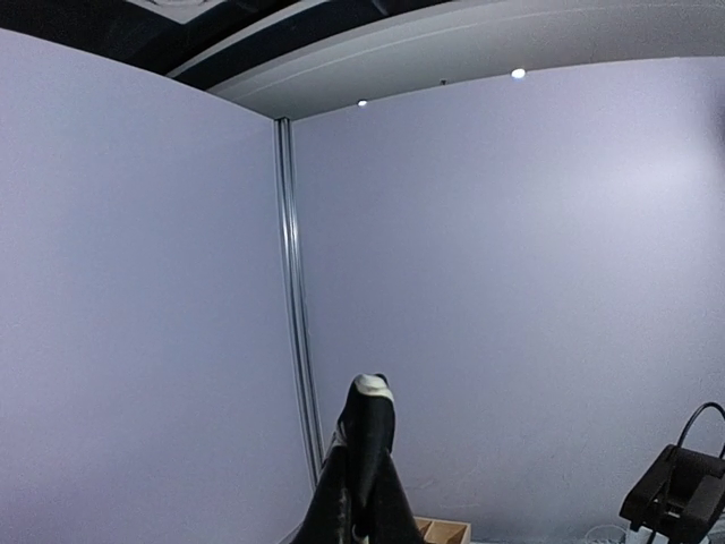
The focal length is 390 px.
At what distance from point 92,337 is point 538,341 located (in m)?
0.719

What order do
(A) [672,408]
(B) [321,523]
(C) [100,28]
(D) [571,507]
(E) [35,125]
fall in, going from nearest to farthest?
(B) [321,523] → (E) [35,125] → (A) [672,408] → (D) [571,507] → (C) [100,28]

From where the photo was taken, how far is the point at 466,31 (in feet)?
6.301

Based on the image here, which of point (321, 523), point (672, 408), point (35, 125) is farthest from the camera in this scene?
point (672, 408)

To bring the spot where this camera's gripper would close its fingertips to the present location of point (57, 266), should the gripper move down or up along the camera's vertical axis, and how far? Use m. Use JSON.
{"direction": "up", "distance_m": 0.051}

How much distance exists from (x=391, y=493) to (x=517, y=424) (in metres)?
0.712

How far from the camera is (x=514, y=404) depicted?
663 mm

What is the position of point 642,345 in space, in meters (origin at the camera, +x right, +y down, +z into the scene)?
(0.511, 0.142, 0.557)

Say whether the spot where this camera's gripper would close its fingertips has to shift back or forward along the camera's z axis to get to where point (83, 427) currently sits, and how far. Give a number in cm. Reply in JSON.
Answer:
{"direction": "forward", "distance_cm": 29.8}

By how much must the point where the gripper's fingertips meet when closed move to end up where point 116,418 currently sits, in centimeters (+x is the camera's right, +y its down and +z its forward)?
(-34.2, 16.2, 34.8)

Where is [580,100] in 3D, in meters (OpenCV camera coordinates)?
(0.409, -0.306, 0.588)

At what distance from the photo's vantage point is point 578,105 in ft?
1.939

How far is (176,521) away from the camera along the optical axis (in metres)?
0.488

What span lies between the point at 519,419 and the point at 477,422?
0.275 feet

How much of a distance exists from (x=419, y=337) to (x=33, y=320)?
25.60 inches

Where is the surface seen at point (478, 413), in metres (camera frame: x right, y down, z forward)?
(0.234, 0.286, 0.694)

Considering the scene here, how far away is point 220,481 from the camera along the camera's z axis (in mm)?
593

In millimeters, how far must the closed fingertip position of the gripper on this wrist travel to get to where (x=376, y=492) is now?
25

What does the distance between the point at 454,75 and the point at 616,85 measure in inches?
76.25

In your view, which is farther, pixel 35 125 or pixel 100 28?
pixel 100 28

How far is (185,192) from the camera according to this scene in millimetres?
600

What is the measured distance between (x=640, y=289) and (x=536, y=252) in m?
0.210

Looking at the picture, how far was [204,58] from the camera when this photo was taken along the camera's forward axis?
2095mm

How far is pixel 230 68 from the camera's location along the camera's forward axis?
237.3 cm

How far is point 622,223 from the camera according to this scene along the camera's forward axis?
0.570 metres

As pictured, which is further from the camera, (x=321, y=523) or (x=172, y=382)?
(x=172, y=382)

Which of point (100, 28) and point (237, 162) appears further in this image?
point (100, 28)
